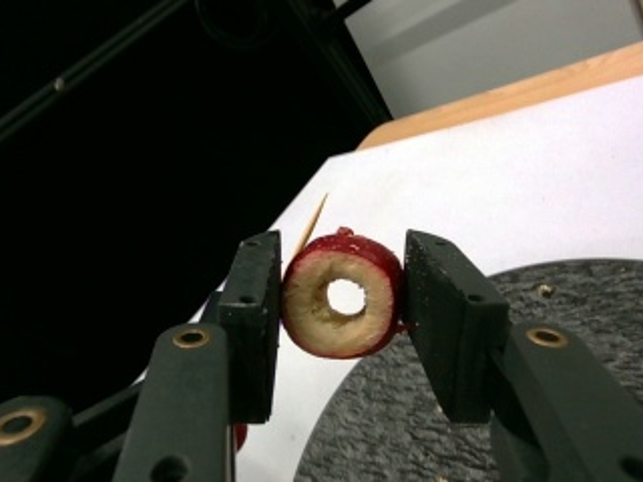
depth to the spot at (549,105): 0.36 m
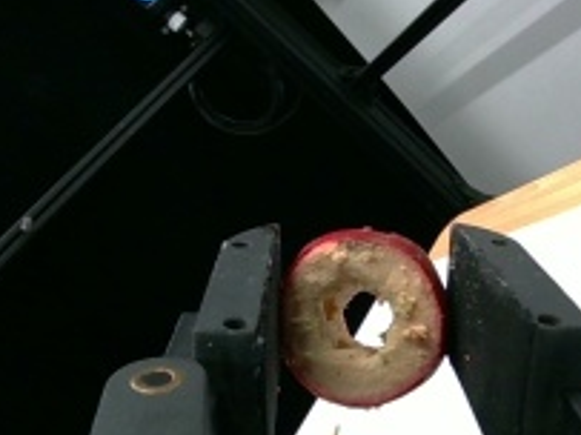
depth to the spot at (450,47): 1.59 m
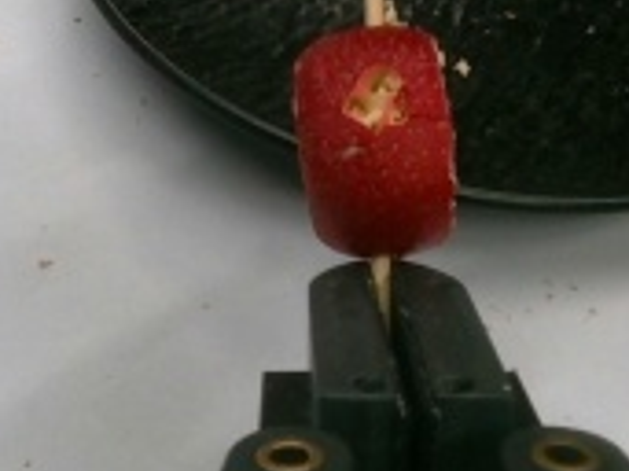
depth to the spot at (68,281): 0.16 m
